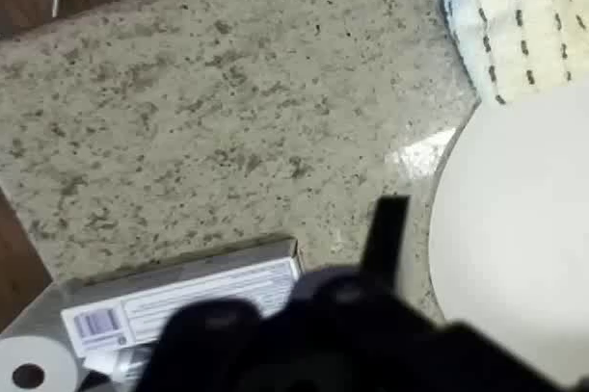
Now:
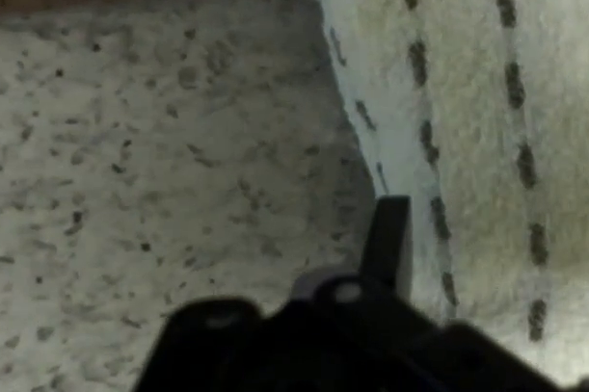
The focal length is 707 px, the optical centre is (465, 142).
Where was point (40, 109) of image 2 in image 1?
out of view
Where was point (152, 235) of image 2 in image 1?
[350, 28]
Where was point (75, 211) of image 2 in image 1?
[316, 24]
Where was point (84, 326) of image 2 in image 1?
[330, 74]
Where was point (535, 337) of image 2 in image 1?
[519, 23]
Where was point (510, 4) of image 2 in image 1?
out of view
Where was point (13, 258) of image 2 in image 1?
[296, 50]
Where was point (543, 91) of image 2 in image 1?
out of view
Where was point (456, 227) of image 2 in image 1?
out of view
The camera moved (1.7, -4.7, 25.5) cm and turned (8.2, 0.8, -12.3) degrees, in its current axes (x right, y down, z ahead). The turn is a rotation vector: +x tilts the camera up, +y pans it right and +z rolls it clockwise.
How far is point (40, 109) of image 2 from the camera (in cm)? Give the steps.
Same point in image 1: out of view, so can't triangulate
Estimated depth ≈ 18.6 cm
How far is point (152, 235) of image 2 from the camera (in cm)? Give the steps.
Same point in image 1: (350, 28)
Lens distortion: small
Corrected for the turn = (350, 28) rotated by (-8.2, -0.8, 12.3) degrees = (358, 107)
Parallax in x = 358 − 152 = 206 px
Pixels from centre = 358 − 465 = -107 px
Depth = (focal length × move right − pixels from centre × move ahead) / parallax = (707 × 1.7 − (-107) × 25.5) / 206 = (1201.9 − (-2728.5)) / 206 = 3930.4 / 206 = 19.1 cm
